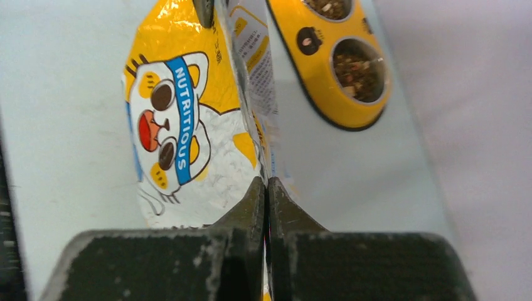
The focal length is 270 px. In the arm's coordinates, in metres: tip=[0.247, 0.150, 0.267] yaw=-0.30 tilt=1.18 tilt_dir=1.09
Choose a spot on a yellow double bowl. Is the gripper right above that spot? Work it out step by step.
Yellow double bowl: pixel (315, 34)
Going straight down, the gripper lands at: (194, 206)
Error right in the image ≈ 0.183 m
Error up in the image ≈ 0.303 m
Image right, in the arm's axes = (cos(yaw), sin(yaw)) = (cos(-0.30), sin(-0.30)) = (0.955, -0.296)
Image up, in the arm's axes = (-sin(yaw), cos(yaw)) = (0.296, 0.955)
Move = error right × image right + error up × image up = 0.183 × (0.955, -0.296) + 0.303 × (0.296, 0.955) = (0.264, 0.235) m
New position = tip + move = (0.247, 0.150) + (0.264, 0.235) = (0.511, 0.385) m
Distance to move = √(0.264² + 0.235²) = 0.353 m
Lined up (within 0.02 m)? 0.353 ≥ 0.02, so no
